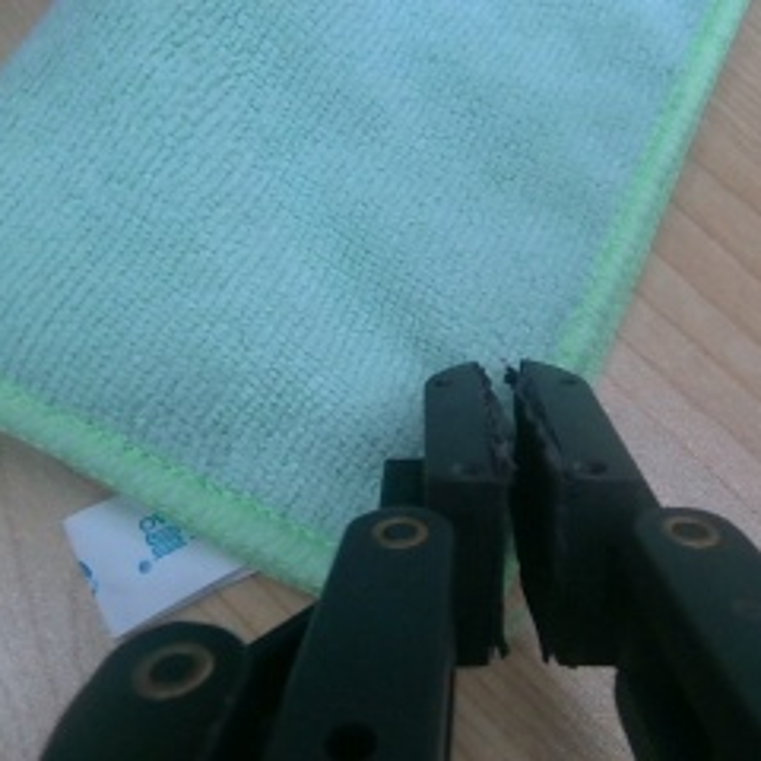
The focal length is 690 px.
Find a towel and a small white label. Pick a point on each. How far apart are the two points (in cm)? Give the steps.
Towel: pixel (261, 207), depth ≈ 11.3 cm
Small white label: pixel (153, 565), depth ≈ 10.6 cm
Offset across the image ≈ 5.9 cm
Depth offset = 11.3 - 10.6 = 0.7 cm
Straight-line distance = √(offset across the image² + depth offset²) = √(5.9² + 0.7²) = 5.9 cm
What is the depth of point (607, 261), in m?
0.115
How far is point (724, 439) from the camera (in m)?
0.119
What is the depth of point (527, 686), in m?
0.107
